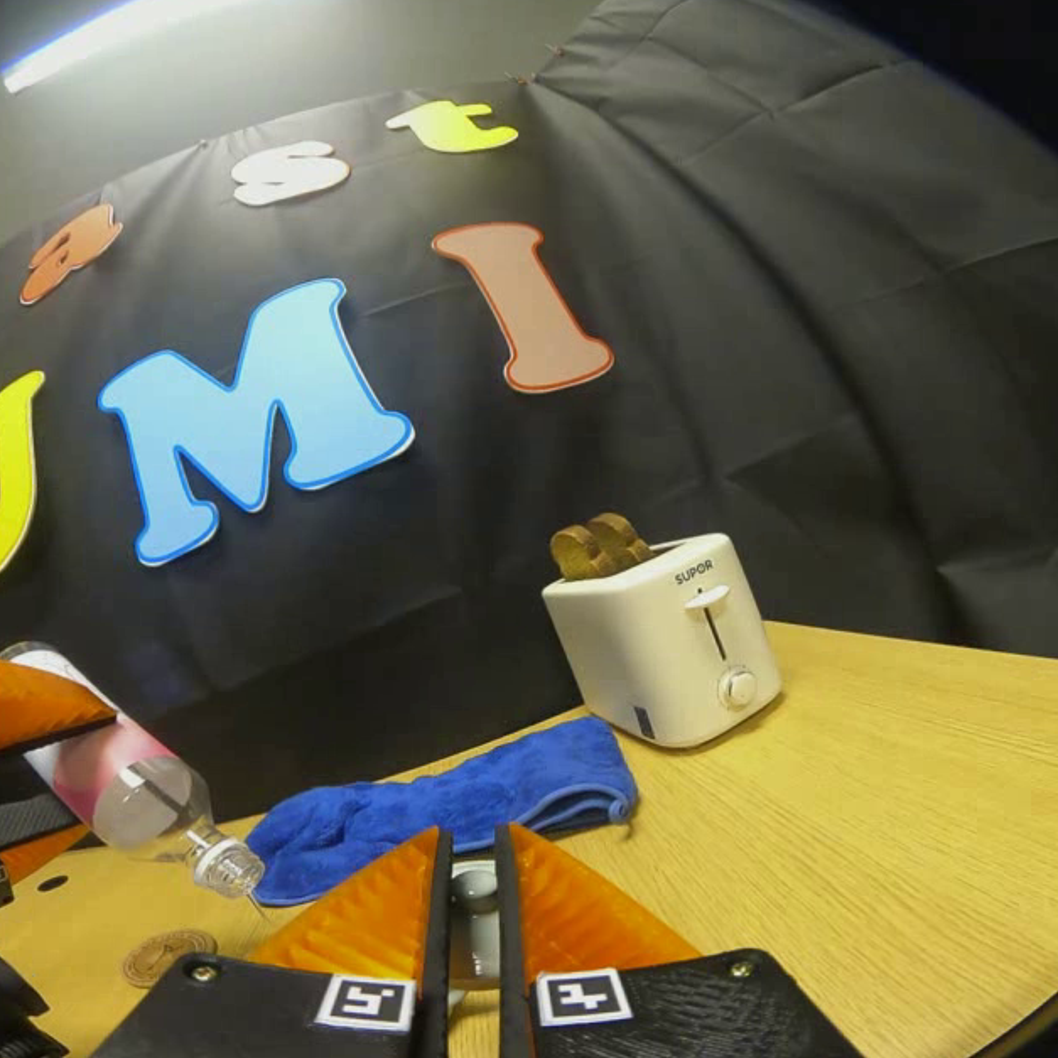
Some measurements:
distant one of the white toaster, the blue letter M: the blue letter M
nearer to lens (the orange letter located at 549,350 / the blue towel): the blue towel
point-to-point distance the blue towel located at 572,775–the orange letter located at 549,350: 592 mm
